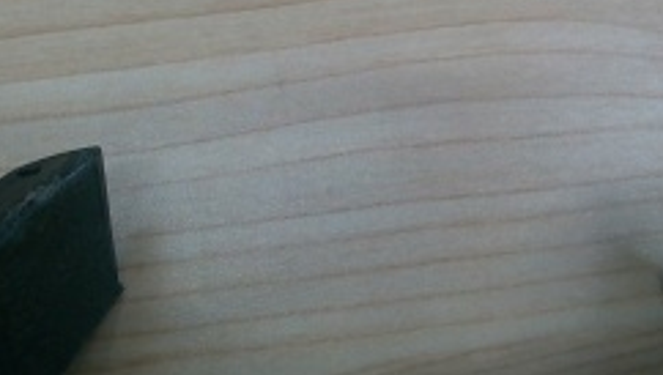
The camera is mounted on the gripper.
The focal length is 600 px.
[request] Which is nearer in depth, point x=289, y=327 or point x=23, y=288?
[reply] point x=23, y=288
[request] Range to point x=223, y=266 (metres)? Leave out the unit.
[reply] 0.099
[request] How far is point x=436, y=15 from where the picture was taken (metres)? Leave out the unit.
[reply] 0.118
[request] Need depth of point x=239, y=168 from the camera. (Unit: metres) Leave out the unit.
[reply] 0.105
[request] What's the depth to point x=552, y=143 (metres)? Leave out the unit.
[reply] 0.107
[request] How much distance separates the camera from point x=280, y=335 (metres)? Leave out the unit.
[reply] 0.095
